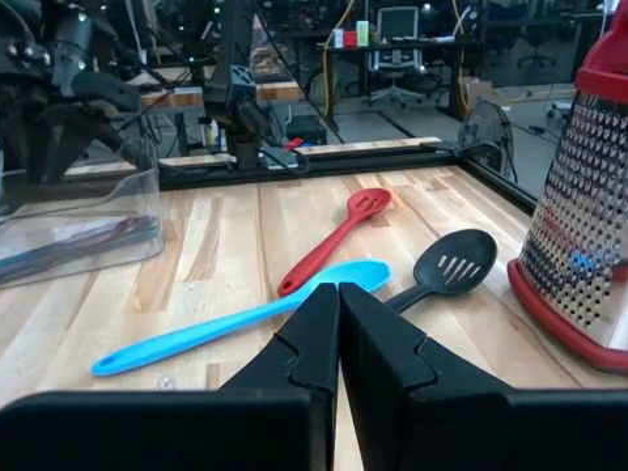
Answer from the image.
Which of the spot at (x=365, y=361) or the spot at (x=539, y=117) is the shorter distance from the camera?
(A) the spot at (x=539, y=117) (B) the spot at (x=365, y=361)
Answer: B
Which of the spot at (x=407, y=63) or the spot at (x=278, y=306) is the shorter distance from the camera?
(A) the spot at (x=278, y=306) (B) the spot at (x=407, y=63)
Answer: A
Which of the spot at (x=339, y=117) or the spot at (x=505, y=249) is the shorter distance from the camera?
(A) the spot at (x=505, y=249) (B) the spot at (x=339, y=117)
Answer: A
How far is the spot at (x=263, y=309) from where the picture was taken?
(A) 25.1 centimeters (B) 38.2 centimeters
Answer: B
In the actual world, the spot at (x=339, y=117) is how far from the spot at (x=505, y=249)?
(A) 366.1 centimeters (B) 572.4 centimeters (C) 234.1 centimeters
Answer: A
